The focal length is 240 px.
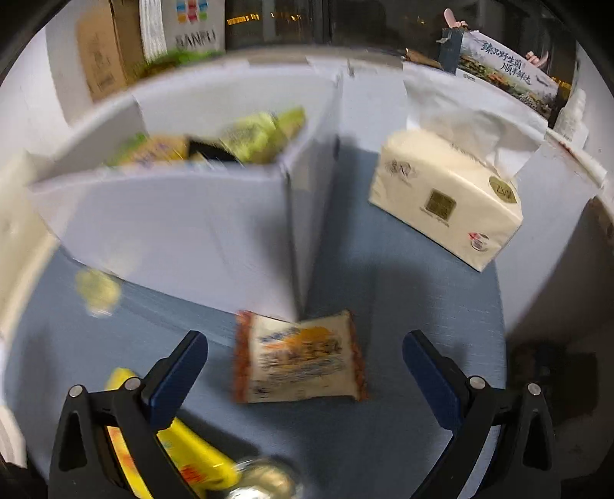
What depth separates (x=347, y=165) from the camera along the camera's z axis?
261 millimetres

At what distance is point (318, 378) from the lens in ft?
0.386

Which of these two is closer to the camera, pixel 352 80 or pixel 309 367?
pixel 309 367

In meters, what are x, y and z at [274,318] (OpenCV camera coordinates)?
(-0.017, 0.032, 0.140)

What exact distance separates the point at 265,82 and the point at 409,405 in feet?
0.991

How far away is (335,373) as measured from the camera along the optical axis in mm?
119

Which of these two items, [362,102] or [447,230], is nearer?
[447,230]

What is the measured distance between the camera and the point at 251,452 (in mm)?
106

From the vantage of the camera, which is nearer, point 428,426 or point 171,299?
point 428,426

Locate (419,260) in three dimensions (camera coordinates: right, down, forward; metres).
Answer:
(0.100, -0.004, 0.183)

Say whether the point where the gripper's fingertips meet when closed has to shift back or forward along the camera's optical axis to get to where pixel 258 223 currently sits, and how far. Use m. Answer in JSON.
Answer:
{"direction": "back", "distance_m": 0.057}

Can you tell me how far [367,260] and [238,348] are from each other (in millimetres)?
116

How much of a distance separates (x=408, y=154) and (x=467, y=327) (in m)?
0.144

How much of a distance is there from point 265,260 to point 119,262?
0.127 m

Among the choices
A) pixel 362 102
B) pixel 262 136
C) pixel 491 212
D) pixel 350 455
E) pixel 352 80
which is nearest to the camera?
pixel 350 455

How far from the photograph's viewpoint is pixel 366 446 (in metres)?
0.108

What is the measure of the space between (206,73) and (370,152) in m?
0.277

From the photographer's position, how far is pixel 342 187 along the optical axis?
0.768ft

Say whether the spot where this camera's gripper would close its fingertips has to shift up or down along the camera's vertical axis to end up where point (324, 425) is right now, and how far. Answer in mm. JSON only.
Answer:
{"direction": "down", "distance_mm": 59}

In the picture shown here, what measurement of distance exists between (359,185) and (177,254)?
0.652ft

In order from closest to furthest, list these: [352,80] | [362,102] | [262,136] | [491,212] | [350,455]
[350,455], [491,212], [262,136], [352,80], [362,102]

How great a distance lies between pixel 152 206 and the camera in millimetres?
75

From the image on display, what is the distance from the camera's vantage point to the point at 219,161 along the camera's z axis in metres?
0.160

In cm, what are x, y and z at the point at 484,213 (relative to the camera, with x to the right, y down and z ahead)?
(13.7, -3.9, 13.6)

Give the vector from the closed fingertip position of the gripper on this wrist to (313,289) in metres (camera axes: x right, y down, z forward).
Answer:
(0.007, -0.019, 0.039)

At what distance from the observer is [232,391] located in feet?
0.421

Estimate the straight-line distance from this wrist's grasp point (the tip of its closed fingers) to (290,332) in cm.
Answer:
0.9
